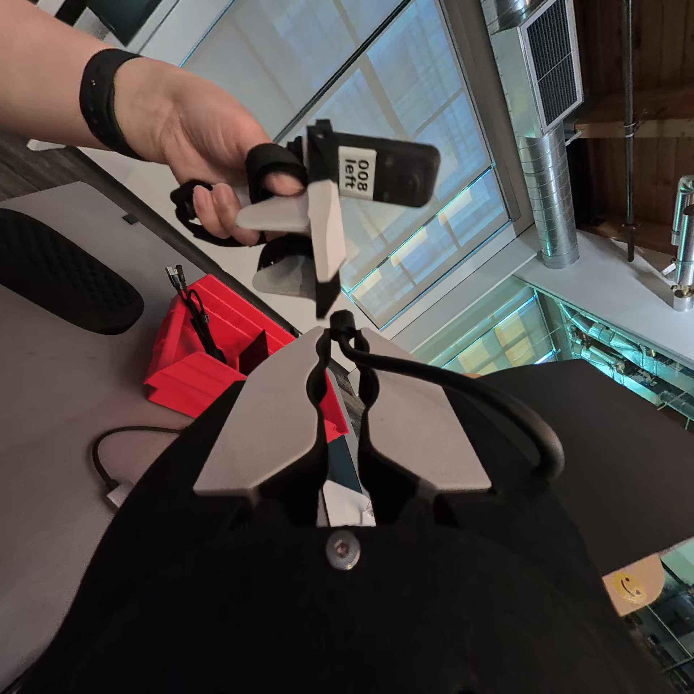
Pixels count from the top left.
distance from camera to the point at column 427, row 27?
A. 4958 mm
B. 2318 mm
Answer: B.
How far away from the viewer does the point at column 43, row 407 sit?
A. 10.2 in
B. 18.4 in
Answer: A.
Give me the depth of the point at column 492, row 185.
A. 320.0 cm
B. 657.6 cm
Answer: A.
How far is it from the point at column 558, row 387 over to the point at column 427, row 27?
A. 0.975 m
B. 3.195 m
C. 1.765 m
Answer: B.
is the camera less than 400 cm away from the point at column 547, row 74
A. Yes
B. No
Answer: A.
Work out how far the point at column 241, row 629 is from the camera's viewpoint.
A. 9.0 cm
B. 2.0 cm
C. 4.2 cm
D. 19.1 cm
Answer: C.
